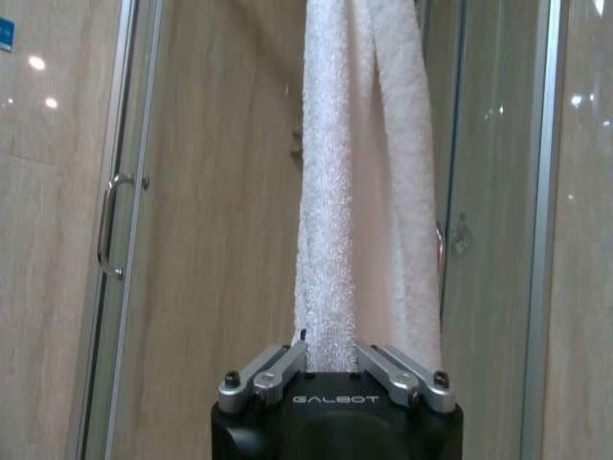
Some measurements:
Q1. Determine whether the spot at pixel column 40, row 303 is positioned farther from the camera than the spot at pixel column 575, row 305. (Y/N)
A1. Y

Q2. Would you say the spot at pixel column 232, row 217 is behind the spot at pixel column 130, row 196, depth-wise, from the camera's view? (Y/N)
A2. Y

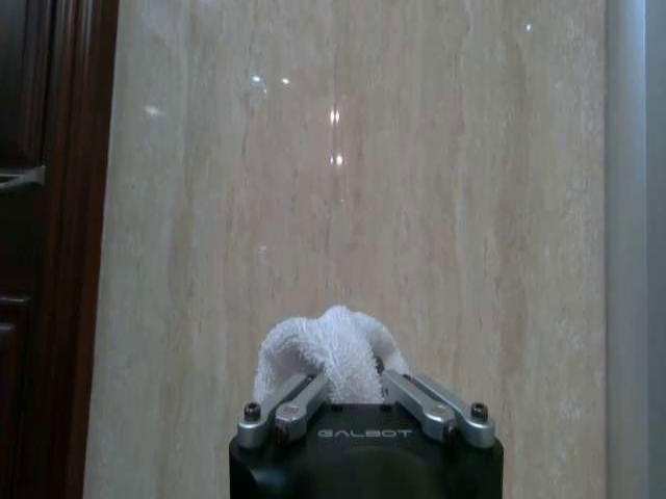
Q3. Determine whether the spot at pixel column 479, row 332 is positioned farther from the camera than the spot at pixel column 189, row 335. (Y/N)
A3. N

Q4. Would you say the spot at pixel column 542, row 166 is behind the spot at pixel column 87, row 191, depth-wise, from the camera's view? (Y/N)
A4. N

